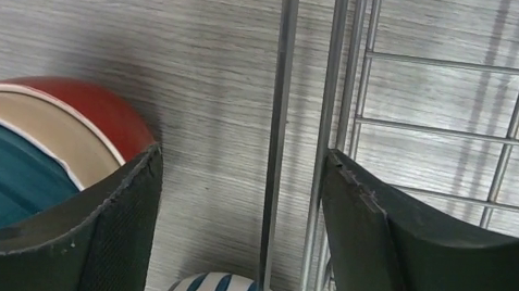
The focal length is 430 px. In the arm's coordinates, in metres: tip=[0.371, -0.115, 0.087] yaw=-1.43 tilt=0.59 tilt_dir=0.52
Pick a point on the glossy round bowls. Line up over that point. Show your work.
Glossy round bowls: pixel (25, 144)
Where the gripper would land: (280, 94)
Gap right in the image ≈ -0.074 m
Gap up in the image ≈ 0.004 m
Image right, in the arm's axes = (cos(yaw), sin(yaw)) = (cos(-1.43), sin(-1.43)) = (0.140, -0.990)
Image up, in the arm's axes = (-sin(yaw), cos(yaw)) = (0.990, 0.140)
Move = gap right · image right + gap up · image up = -0.074 · (0.140, -0.990) + 0.004 · (0.990, 0.140) = (-0.006, 0.074) m
Goal = tip + move = (0.371, -0.115) + (-0.006, 0.074) = (0.365, -0.041) m
Distance to move = √((-0.006)² + 0.074²) = 0.074 m
Lined up to begin with (within 0.02 m)? 0.074 ≥ 0.02, so no
